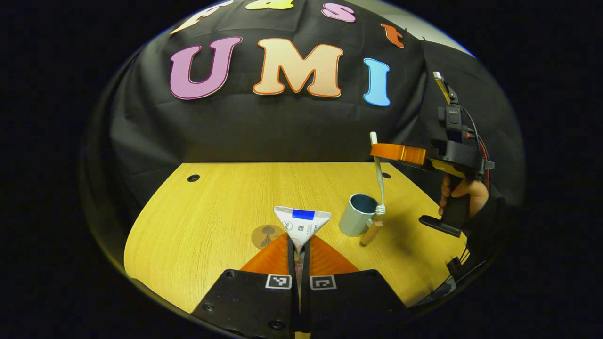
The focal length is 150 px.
The distance between the camera and the cup at (358,214) comes out to 28.2 cm.
The distance between the camera and the surface at (385,97) comes out to 57.5 cm.
The distance between the camera and the surface at (182,113) comes out to 41.6 cm.
